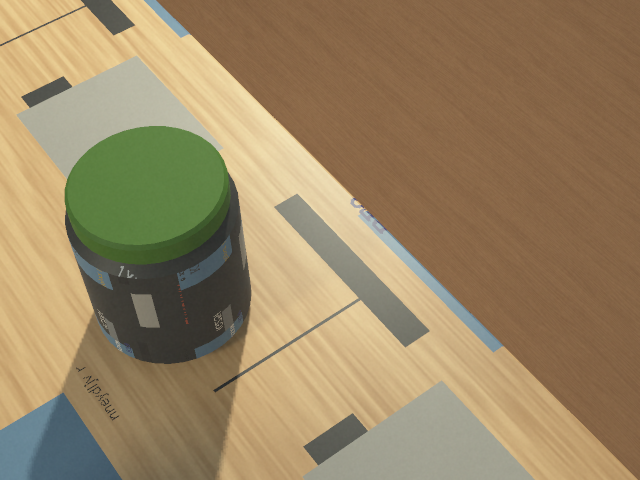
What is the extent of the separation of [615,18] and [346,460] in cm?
173.6

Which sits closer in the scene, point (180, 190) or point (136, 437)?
point (180, 190)

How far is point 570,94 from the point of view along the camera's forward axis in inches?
77.69

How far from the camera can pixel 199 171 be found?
536 millimetres

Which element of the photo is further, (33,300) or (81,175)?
(33,300)

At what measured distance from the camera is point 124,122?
706 mm

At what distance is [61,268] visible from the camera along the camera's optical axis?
63.4 cm

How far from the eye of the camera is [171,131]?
21.79 inches

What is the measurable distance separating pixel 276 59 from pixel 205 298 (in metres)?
1.553

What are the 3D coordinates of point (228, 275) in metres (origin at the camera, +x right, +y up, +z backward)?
(-0.048, -0.018, -0.555)

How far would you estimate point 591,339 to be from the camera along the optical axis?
1.648 metres

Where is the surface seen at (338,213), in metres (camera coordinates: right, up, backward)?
(0.011, 0.016, -0.653)

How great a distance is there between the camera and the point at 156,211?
1.709ft

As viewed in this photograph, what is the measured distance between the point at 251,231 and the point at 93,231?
5.85 inches

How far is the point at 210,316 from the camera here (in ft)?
1.849

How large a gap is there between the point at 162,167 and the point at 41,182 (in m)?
0.168

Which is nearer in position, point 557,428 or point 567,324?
point 557,428
